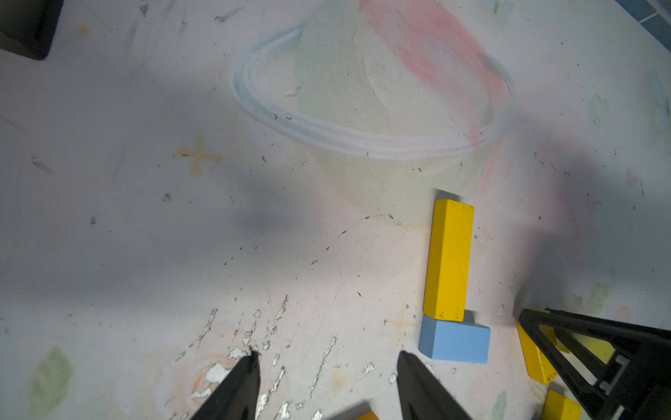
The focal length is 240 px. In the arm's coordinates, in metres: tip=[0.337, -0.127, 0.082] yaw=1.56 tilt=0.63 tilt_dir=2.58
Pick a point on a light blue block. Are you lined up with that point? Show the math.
Light blue block: at (455, 342)
Where the gripper would land if it went straight down: (292, 308)
Offset right in the picture ≈ 0.126 m
Offset up in the picture ≈ -0.034 m
Picture right, in the arm's axes = (cos(yaw), sin(yaw)) = (cos(1.56), sin(1.56)) = (0.011, 1.000)
Picture up, in the arm's axes = (-sin(yaw), cos(yaw)) = (-1.000, 0.011)
Move = offset right × picture right + offset up × picture up = 0.126 × (0.011, 1.000) + (-0.034) × (-1.000, 0.011) = (0.035, 0.126) m
Target = tip + move = (0.337, -0.127) + (0.035, 0.126) = (0.372, -0.001) m
Distance to move = √(0.035² + 0.126²) = 0.131 m
Lined up (within 0.02 m)? 0.131 ≥ 0.02, so no
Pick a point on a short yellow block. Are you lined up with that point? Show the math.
Short yellow block: at (541, 372)
Where the gripper would land if it went straight down: (292, 308)
Offset right in the picture ≈ 0.223 m
Offset up in the picture ≈ -0.071 m
Picture right, in the arm's axes = (cos(yaw), sin(yaw)) = (cos(1.56), sin(1.56)) = (0.011, 1.000)
Picture up, in the arm's axes = (-sin(yaw), cos(yaw)) = (-1.000, 0.011)
Move = offset right × picture right + offset up × picture up = 0.223 × (0.011, 1.000) + (-0.071) × (-1.000, 0.011) = (0.073, 0.222) m
Target = tip + move = (0.337, -0.127) + (0.073, 0.222) = (0.410, 0.095) m
Distance to move = √(0.073² + 0.222²) = 0.234 m
Lined up (within 0.02 m)? 0.234 ≥ 0.02, so no
